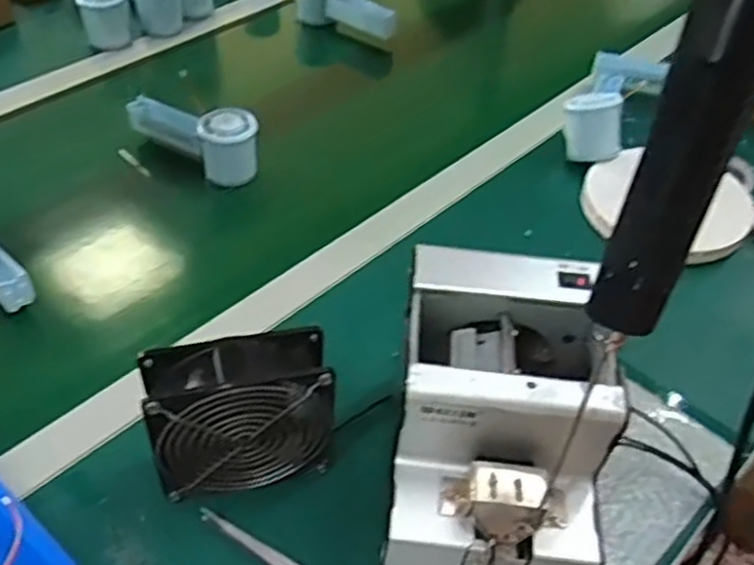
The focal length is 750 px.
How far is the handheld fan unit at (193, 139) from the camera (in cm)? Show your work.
Edge pixels: (128, 118), (258, 134)
Physical span ≈ 13.7 cm
Span in the image = √((258 − 128)² + (134 − 118)²) = 131 px
Depth = focal length × physical span / span in the image = 750 × 13.7 / 131 = 78.4 cm
